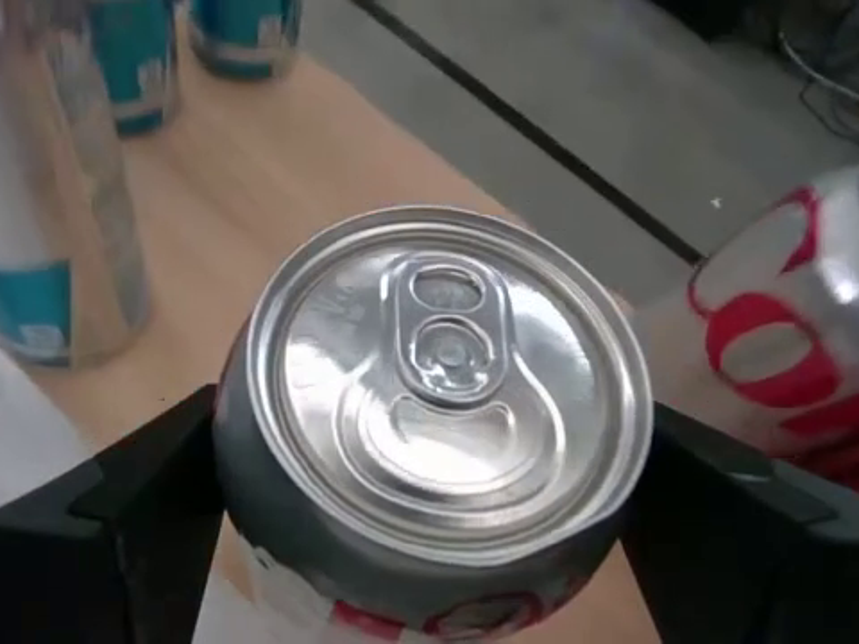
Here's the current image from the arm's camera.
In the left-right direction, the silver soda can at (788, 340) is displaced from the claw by 9.6 cm right.
